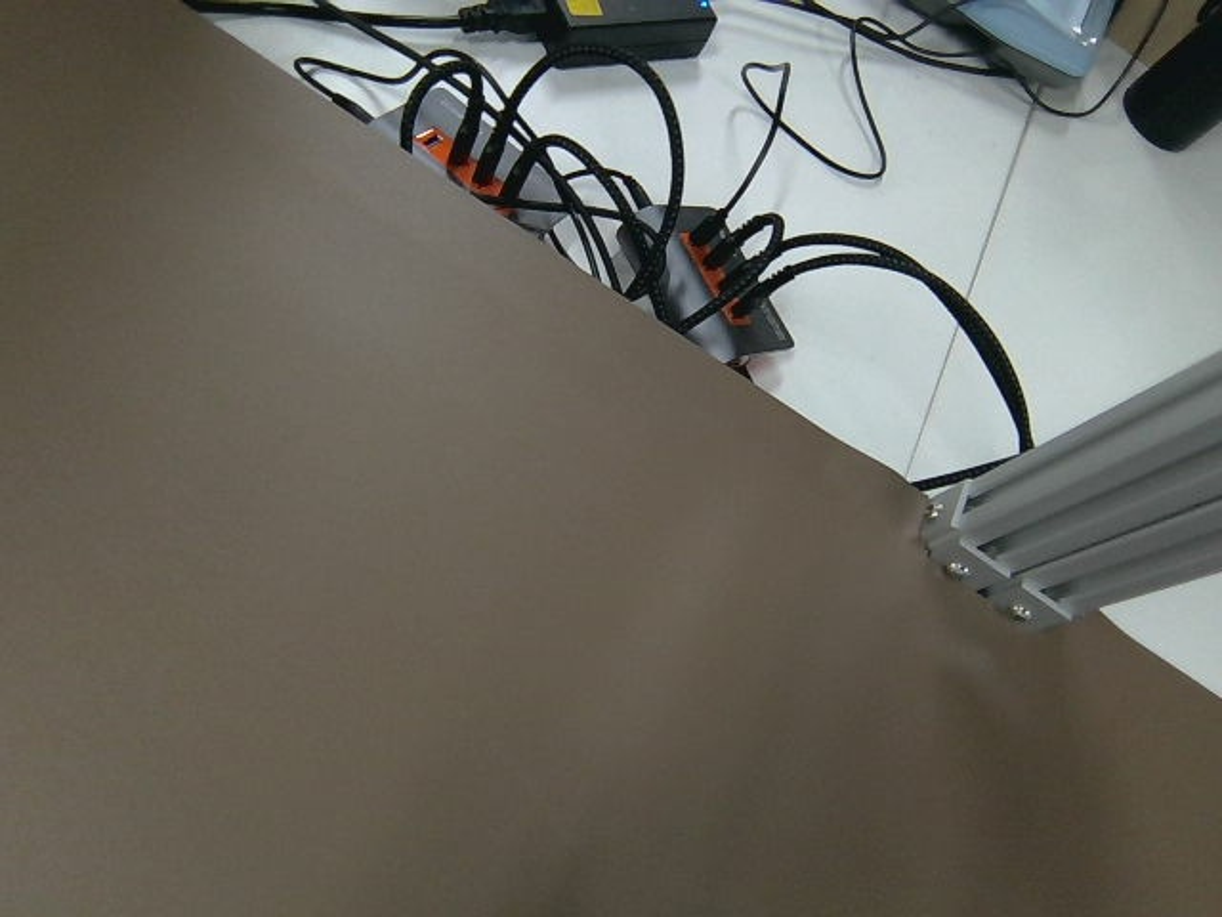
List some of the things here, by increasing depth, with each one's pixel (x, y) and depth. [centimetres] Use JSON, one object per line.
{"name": "black cable", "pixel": [537, 149], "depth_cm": 40.3}
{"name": "black cable", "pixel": [466, 134], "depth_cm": 41.2}
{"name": "black cable", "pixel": [770, 222], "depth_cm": 42.9}
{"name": "black cylinder", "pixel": [1179, 100], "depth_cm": 69.8}

